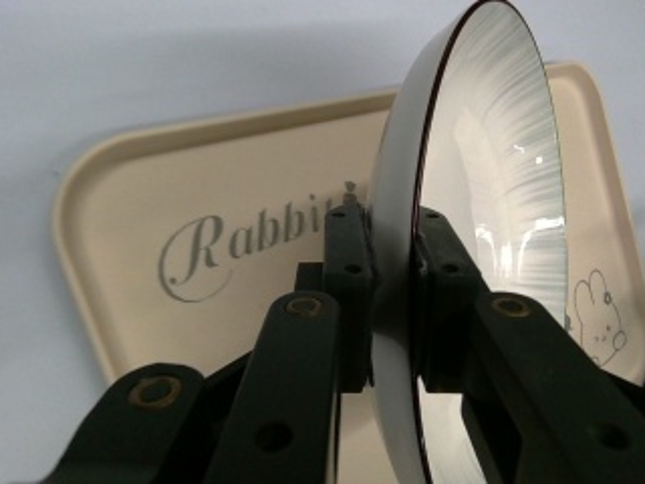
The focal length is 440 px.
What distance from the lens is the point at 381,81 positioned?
9.18 inches

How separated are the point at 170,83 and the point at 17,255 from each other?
8.4cm

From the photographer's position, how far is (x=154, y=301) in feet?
0.56

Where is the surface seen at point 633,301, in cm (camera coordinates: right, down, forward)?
(26.6, 5.1, 35.4)

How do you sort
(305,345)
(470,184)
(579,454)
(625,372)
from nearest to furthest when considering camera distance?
(579,454) → (305,345) → (470,184) → (625,372)

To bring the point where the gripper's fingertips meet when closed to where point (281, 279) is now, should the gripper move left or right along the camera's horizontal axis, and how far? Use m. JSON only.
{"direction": "left", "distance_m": 0.036}

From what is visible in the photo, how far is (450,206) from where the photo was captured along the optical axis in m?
0.18

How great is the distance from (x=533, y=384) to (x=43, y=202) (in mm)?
162

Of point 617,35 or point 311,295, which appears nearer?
point 311,295

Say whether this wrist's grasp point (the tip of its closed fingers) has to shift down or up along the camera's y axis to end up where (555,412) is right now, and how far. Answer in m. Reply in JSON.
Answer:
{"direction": "down", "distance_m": 0.019}

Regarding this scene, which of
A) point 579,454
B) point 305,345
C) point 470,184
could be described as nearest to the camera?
point 579,454

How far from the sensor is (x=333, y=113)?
210 mm

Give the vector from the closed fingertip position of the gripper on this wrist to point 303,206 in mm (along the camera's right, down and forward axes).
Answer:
(-26, -18, 92)

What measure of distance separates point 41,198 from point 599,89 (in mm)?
371

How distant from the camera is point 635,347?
1.148 feet

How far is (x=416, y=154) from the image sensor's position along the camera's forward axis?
94 mm

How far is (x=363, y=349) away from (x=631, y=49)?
0.46m

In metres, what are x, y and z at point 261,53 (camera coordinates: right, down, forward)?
(-0.027, -0.085, 0.199)

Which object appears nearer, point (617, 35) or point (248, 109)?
point (248, 109)

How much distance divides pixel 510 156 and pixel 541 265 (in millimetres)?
57

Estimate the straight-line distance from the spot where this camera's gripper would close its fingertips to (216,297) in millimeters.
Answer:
95

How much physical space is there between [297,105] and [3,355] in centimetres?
14.1

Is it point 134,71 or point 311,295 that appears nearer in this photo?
point 311,295

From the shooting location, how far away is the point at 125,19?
17.2 cm

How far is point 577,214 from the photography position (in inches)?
12.51

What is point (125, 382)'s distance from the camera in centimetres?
6.4

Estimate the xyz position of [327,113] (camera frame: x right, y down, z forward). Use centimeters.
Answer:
(0.3, -6.1, 20.7)
